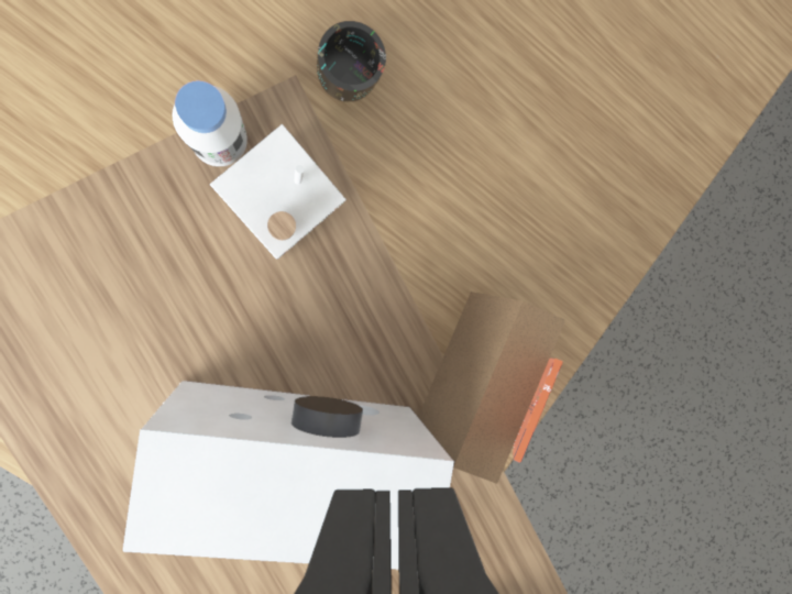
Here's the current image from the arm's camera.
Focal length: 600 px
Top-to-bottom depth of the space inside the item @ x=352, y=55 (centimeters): 3.3
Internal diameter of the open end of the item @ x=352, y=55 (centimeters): 4.3
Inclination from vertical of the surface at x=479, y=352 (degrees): 0
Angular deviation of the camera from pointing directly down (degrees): 11
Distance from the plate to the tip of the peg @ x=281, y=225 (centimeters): 2.2
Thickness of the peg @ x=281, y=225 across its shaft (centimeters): 2.0
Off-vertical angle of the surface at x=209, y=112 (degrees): 90
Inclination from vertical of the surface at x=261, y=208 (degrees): 90
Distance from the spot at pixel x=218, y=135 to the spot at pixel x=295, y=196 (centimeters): 6.6
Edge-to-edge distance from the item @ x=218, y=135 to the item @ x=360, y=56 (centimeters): 7.1
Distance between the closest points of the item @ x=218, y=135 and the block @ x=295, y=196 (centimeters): 1.1
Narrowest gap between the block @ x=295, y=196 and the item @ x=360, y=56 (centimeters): 5.4
